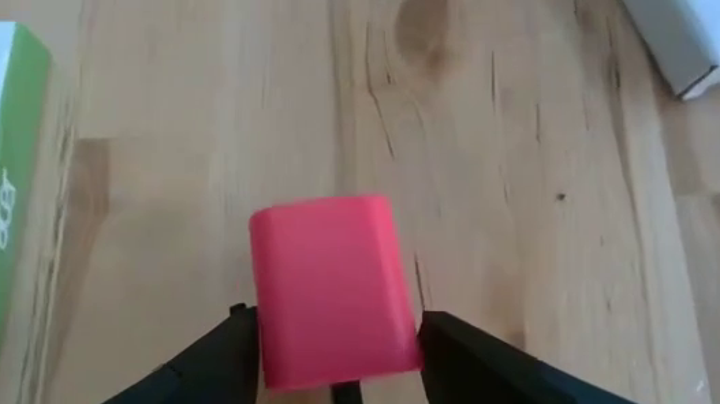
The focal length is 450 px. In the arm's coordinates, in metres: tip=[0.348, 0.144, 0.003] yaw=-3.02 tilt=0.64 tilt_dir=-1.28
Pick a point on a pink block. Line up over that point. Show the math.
Pink block: at (334, 291)
Going straight down, the gripper lands at: (344, 321)
Offset right in the picture ≈ -0.001 m
Offset up in the picture ≈ 0.005 m
Picture right, in the arm's axes = (cos(yaw), sin(yaw)) = (cos(-3.02), sin(-3.02)) = (-0.993, -0.121)
Picture up, in the arm's axes = (-sin(yaw), cos(yaw)) = (0.121, -0.993)
Move = offset right × picture right + offset up × picture up = -0.001 × (-0.993, -0.121) + 0.005 × (0.121, -0.993) = (0.002, -0.005) m
New position = tip + move = (0.348, 0.144) + (0.002, -0.005) = (0.350, 0.139) m
Distance to move = √(0.002² + (-0.005)²) = 0.005 m
Lined up before moving (within 0.02 m)? 0.005 < 0.02, so yes
